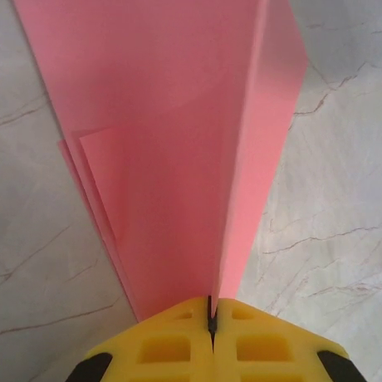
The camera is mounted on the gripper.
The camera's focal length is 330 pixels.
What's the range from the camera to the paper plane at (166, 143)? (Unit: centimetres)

9.5 cm

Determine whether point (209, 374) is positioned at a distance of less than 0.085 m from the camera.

yes

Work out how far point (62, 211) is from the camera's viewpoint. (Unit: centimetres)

7.9 cm

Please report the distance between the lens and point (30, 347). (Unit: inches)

3.0 in

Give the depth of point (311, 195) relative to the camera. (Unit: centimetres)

13.2 cm

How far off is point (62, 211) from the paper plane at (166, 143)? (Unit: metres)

0.034 m

